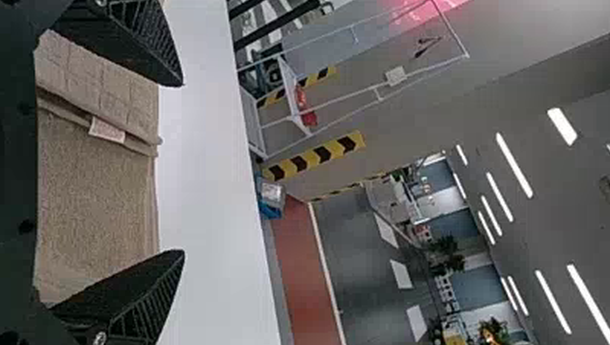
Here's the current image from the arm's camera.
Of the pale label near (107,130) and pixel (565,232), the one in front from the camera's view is the pale label near (107,130).
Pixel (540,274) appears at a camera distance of 7.04 meters.
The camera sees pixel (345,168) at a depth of 2.65 meters.
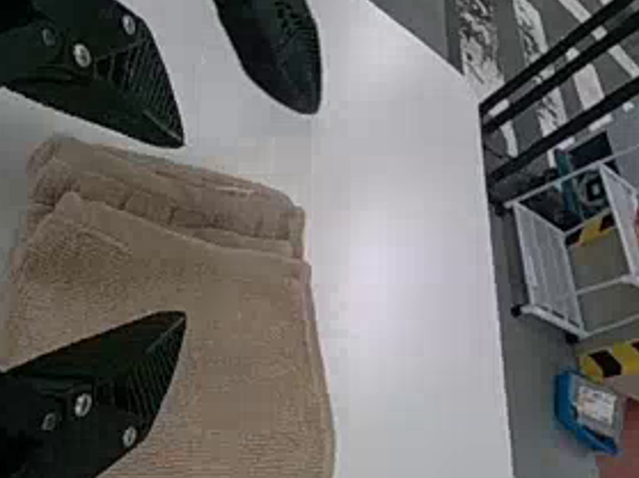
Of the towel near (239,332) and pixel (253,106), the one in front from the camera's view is the towel near (239,332).
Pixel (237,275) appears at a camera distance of 0.33 meters.
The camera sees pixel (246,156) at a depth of 0.41 meters.
